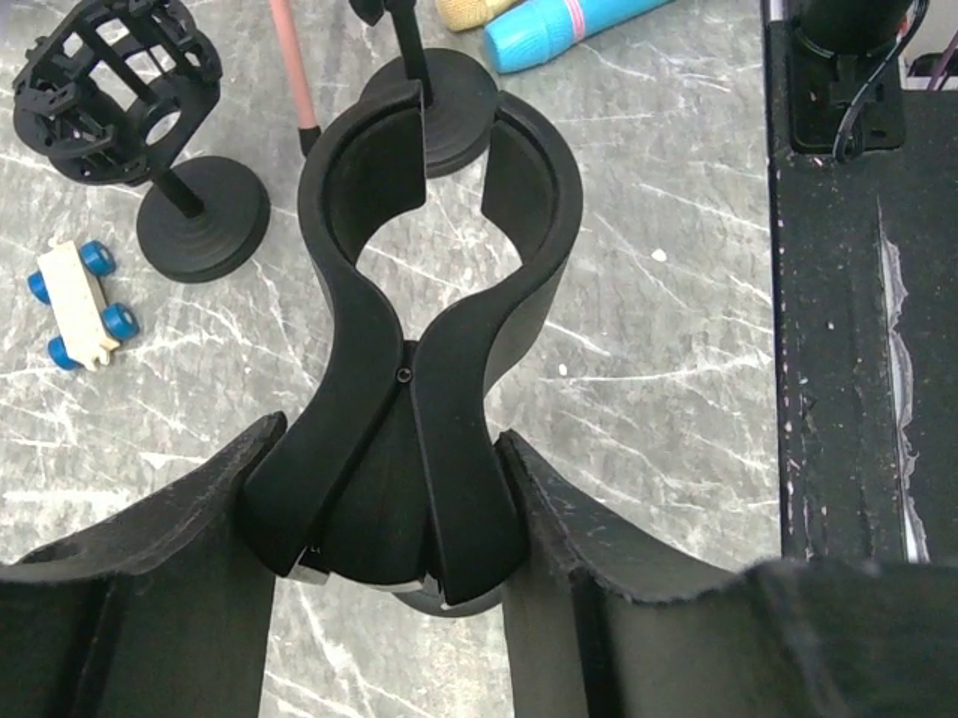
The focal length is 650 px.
Query: Which side of the fingers is the toy car on, and how far over in centimeters?
Result: left by 24.1
Query: Suppose you drive the end effector forward by 10 cm. Would you still come up short of the toy car?
Result: yes
